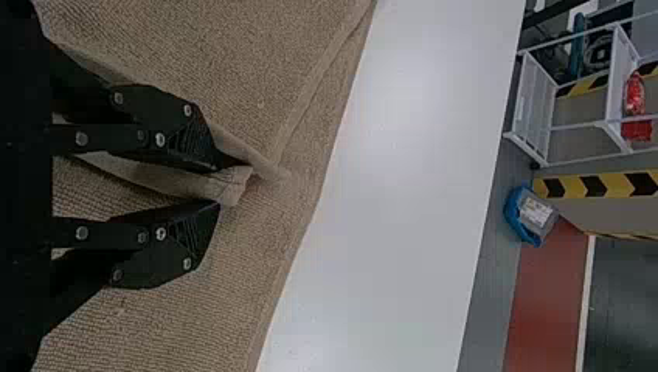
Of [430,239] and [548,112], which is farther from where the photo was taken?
[548,112]

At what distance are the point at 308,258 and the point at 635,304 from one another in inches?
145.65

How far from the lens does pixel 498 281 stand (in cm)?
175.5

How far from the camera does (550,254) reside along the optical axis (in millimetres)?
2061

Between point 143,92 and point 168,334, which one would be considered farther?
point 168,334

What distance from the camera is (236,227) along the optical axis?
8.37 inches

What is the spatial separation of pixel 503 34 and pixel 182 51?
0.376 m

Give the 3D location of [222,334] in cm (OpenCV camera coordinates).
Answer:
(-6.8, 9.1, 20.4)

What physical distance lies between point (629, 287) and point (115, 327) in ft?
12.076

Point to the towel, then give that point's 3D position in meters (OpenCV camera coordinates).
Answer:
(194, 47), at (-0.083, -0.082, 0.200)

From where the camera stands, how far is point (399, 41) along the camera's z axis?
0.312 m

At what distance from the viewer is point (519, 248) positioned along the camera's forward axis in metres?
1.878

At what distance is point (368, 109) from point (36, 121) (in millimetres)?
227

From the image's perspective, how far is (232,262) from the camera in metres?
0.210

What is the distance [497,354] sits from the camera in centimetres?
171.0

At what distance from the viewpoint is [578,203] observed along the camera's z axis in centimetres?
191.6

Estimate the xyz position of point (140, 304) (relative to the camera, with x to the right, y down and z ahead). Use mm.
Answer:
(-105, 65, 182)

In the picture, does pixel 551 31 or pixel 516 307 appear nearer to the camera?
pixel 516 307
